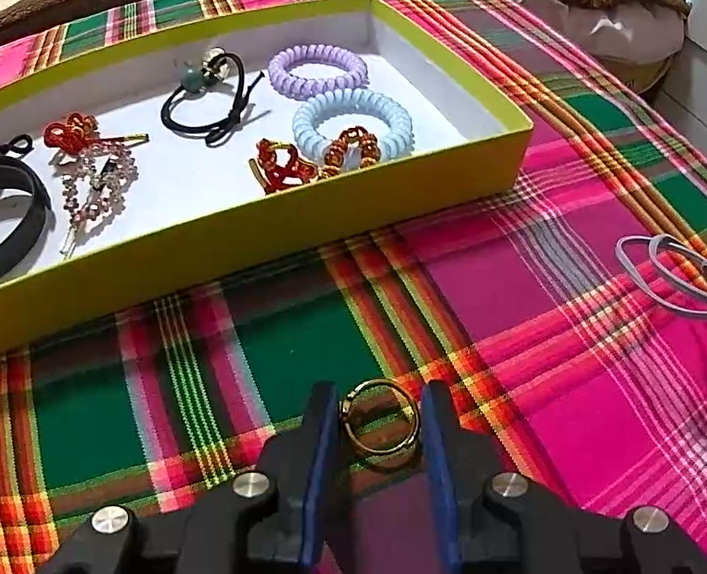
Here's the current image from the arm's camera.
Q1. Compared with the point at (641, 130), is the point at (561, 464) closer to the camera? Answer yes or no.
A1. Yes

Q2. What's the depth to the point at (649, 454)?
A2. 4.9 inches

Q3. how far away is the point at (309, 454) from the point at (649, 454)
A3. 4.4 inches

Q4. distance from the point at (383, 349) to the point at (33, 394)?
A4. 4.7 inches

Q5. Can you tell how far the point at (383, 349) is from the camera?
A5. 5.7 inches

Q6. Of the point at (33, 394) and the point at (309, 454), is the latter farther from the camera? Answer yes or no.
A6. No

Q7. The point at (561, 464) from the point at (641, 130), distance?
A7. 8.4 inches

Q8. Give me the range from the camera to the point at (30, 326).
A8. 5.1 inches

